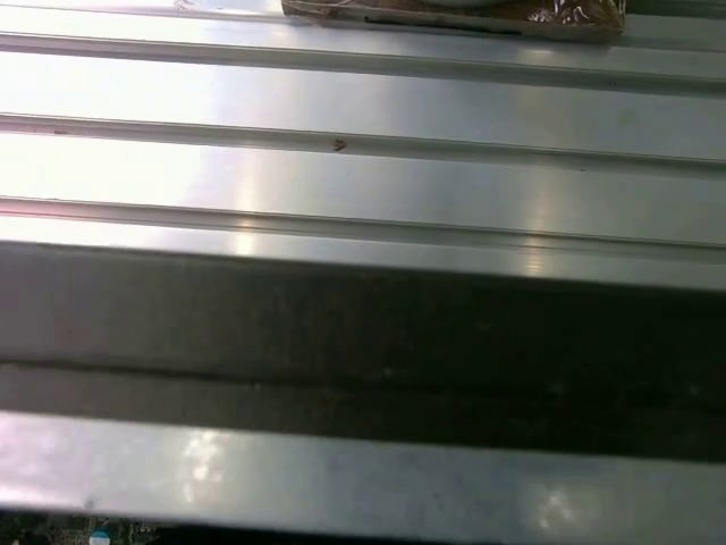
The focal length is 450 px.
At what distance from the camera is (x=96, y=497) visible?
17.5 centimetres

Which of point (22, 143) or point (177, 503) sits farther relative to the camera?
point (22, 143)

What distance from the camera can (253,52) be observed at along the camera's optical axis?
8.42 inches

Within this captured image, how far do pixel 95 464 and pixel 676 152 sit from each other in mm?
287

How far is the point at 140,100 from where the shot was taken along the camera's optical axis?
0.693ft

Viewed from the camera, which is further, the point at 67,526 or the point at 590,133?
the point at 590,133

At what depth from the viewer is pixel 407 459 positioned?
0.195 metres

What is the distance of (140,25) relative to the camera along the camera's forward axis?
21.4 cm

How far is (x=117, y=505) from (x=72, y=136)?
0.165 metres

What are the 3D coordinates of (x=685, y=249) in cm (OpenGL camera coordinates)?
(14.7, 1.3, -20.1)

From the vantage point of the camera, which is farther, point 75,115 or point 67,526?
point 75,115

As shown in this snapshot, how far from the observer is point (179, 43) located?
0.214m

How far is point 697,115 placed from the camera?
0.209 m

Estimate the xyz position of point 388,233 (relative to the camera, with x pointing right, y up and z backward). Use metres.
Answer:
(0.013, 0.020, -0.206)

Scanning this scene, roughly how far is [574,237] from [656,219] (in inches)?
1.52

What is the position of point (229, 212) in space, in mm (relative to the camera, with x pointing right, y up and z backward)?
(-59, 29, -205)

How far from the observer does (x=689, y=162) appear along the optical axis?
0.207 meters

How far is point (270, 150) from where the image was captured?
210mm

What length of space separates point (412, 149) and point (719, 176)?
0.143m

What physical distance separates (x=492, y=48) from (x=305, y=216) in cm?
12.0

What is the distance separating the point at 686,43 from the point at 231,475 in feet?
0.949
